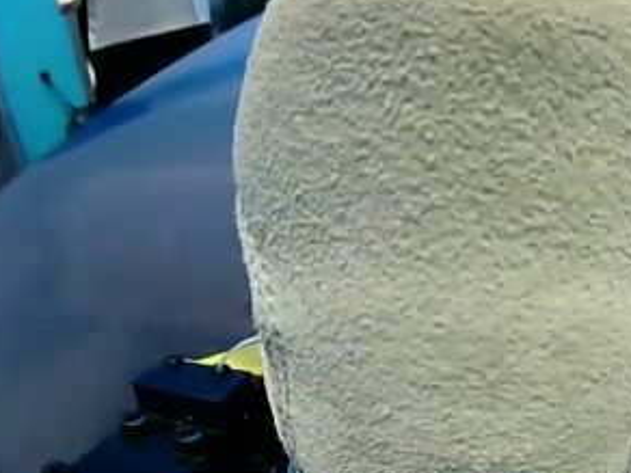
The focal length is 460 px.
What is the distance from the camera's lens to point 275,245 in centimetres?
6.9

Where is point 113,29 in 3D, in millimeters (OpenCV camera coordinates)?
(-605, -523, 1093)

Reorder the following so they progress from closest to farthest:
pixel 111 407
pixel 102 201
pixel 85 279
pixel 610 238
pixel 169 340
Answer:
pixel 610 238 → pixel 111 407 → pixel 169 340 → pixel 85 279 → pixel 102 201

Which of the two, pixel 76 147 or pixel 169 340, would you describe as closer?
pixel 169 340

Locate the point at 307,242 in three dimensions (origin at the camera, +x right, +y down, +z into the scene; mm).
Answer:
(-1, 1, 66)

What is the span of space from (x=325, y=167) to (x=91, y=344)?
0.17m

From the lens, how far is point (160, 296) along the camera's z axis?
199mm

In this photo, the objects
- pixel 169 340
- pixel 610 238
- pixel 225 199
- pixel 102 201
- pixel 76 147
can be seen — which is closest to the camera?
pixel 610 238

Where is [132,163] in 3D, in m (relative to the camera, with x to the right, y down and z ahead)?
(-0.147, -0.050, 0.336)

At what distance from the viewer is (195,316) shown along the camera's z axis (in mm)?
184

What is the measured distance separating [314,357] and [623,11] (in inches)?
2.64

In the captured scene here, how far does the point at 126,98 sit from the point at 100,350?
419mm

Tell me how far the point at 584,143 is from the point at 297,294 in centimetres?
4.6

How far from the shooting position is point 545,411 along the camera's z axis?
55mm

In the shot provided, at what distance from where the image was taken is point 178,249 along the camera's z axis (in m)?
0.23

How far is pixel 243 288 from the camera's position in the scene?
0.633 ft

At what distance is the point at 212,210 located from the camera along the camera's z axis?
9.83 inches

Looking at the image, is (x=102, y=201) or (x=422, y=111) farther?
(x=102, y=201)

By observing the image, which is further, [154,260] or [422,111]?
[154,260]

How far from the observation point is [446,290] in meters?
0.06

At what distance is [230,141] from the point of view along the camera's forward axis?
327 millimetres

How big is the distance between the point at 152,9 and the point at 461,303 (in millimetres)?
1315

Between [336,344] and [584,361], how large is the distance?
3.5 centimetres
